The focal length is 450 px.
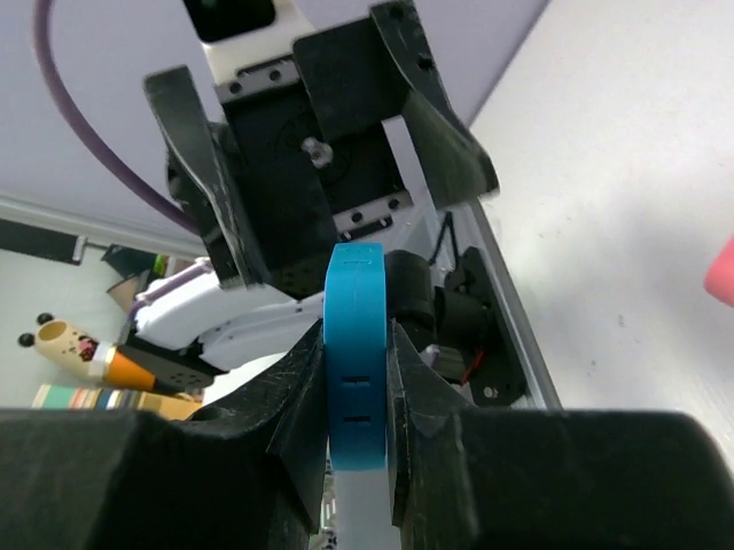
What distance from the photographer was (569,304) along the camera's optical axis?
1.320 feet

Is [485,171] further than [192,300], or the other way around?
[192,300]

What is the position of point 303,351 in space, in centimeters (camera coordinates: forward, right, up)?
(10.9, -1.8, -1.9)

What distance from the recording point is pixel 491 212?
21.83 inches

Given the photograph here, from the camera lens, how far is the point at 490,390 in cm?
45.0

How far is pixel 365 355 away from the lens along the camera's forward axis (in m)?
0.11

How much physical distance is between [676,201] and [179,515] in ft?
1.27

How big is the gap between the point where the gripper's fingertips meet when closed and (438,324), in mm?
318

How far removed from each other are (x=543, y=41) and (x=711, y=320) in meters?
0.40

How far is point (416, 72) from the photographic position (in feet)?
0.63

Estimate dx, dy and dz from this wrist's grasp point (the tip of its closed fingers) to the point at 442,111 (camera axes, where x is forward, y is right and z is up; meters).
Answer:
(0.022, 0.030, 0.080)

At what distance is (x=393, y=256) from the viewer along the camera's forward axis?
0.45 metres

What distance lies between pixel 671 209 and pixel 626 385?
0.14 meters

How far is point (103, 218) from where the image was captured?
0.71 m

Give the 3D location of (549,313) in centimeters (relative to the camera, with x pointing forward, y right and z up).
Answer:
(42.1, 16.3, -3.8)

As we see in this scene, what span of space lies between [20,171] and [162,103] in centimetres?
61.9

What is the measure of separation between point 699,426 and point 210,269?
0.42 meters

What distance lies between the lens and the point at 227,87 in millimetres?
209

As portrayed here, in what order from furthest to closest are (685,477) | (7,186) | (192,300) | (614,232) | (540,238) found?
(7,186) → (540,238) → (192,300) → (614,232) → (685,477)

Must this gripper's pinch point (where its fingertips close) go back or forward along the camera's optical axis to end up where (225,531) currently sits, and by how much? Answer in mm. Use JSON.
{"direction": "back", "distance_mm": 110}

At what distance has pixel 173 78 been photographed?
0.640 ft

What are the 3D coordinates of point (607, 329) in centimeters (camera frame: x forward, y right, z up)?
(35.8, 18.5, -4.5)

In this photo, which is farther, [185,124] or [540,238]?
[540,238]

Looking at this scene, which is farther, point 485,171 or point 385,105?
point 385,105

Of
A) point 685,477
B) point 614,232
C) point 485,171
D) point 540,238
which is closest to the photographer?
point 685,477

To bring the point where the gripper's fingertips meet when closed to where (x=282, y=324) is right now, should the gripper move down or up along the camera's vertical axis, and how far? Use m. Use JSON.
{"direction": "down", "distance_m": 0.034}

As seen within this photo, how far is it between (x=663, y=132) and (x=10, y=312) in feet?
10.05
